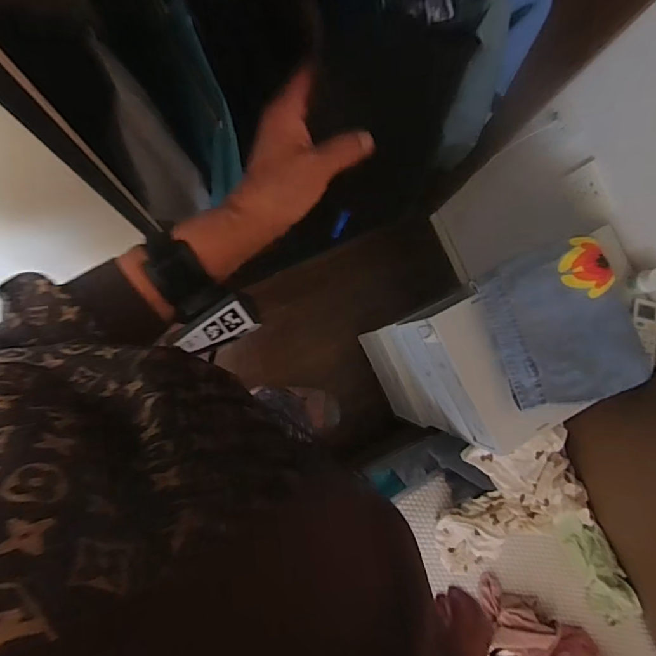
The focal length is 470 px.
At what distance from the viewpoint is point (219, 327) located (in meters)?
0.360

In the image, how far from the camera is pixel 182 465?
176 millimetres

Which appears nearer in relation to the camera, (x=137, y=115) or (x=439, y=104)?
(x=137, y=115)

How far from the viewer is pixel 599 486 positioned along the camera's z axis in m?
1.236

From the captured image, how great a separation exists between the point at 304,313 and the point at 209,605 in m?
1.254

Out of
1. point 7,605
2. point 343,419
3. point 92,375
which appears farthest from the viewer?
point 343,419

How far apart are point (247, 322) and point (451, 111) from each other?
2.187 feet

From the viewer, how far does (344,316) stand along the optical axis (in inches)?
57.87

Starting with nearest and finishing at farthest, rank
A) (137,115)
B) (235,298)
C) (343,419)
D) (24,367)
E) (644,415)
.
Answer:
(24,367), (235,298), (137,115), (644,415), (343,419)

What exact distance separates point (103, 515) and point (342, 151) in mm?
293

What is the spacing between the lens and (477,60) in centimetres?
73.2

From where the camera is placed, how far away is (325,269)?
142.6 centimetres

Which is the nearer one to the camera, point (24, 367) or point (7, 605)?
point (7, 605)

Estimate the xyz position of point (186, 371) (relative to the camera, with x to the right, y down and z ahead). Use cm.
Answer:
(-7.7, 2.4, 25.7)

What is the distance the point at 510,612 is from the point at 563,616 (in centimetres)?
18.0

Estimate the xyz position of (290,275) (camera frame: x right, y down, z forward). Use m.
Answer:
(-0.115, -0.161, 1.438)

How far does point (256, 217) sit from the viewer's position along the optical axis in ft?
1.134

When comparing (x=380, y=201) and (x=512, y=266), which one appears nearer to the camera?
(x=512, y=266)

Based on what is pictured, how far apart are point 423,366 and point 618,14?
2.041 feet

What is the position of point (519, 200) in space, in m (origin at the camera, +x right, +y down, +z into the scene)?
(0.414, -0.277, 1.023)

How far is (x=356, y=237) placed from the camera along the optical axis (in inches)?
54.00

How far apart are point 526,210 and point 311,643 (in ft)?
3.189

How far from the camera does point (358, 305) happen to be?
1.447m
